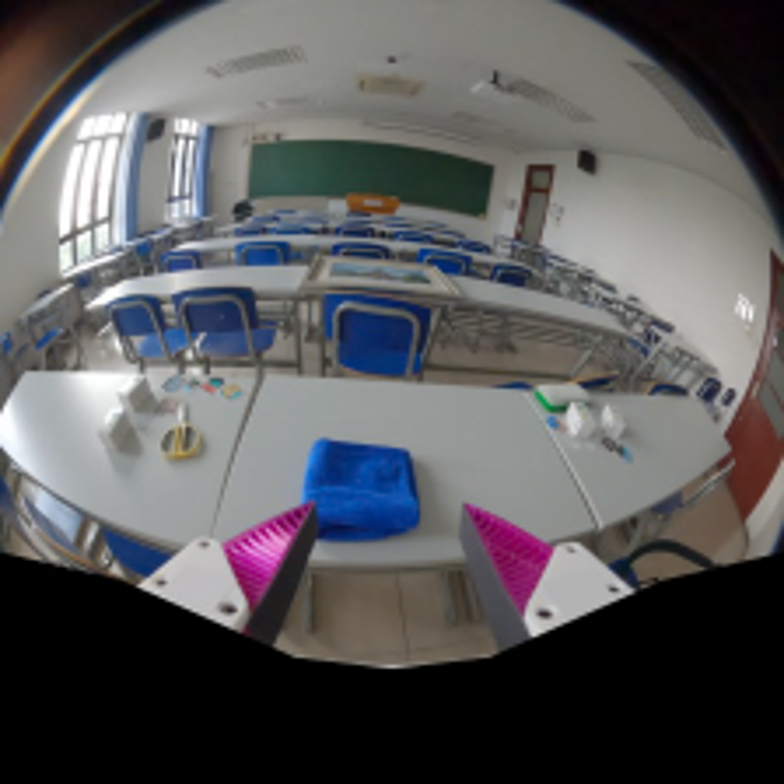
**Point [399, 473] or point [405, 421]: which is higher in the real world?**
Point [399, 473].

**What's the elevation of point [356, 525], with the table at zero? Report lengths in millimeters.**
30 mm.

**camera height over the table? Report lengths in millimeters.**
380 mm.

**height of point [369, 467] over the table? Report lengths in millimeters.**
28 mm.

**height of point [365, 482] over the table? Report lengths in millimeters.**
30 mm.

